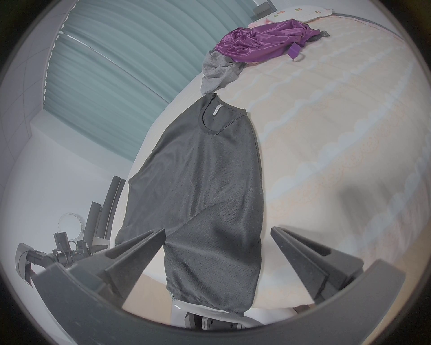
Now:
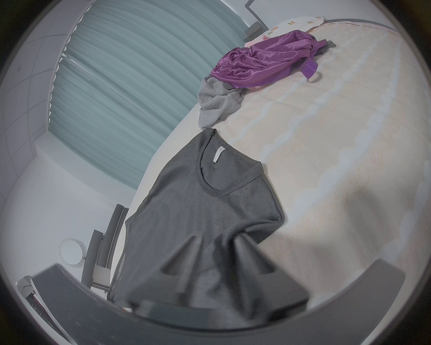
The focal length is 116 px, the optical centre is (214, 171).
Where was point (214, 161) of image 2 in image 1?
[213, 114]
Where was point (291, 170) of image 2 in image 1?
[265, 113]
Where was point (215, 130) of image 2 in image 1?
[215, 94]
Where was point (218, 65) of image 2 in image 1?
[222, 41]
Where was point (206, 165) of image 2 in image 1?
[207, 118]
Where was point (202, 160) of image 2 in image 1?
[203, 116]
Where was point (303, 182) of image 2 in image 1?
[271, 118]
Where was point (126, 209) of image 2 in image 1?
[123, 180]
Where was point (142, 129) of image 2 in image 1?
[141, 100]
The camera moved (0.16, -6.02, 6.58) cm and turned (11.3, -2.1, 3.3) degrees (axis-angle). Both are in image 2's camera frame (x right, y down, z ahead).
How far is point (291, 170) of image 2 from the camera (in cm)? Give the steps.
Same point in image 1: (265, 113)
Lens distortion: too large to triangulate
Depth ≈ 10.5 cm
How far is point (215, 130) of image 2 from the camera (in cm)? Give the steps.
Same point in image 1: (215, 94)
Lens distortion: too large to triangulate
Depth ≈ 26.8 cm
